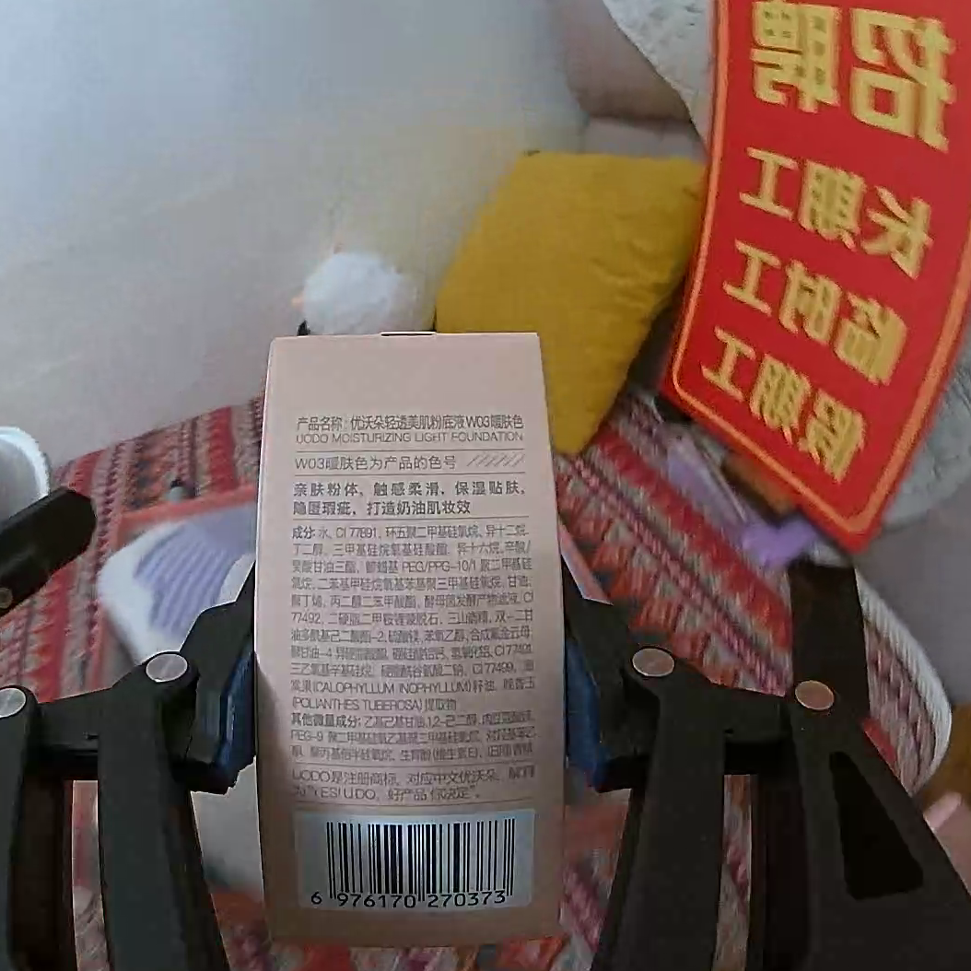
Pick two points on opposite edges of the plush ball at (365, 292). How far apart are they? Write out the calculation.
Actual size: about 15.7 cm
Edge pixels: (302, 294), (421, 291)
Size in pixels = sqrt((421 - 302)^2 + (294 - 291)^2) = 119 px
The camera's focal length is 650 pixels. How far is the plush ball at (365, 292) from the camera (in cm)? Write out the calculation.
Depth = focal length * actual size / size in pixels = 650 * 15.7 / 119 = 85.8 cm
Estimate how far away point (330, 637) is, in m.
0.08
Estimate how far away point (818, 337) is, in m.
0.47
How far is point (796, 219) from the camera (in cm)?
46.7
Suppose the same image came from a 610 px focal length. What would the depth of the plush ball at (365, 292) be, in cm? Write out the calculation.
Depth = focal length * actual size / size in pixels = 610 * 15.7 / 119 = 80.5 cm
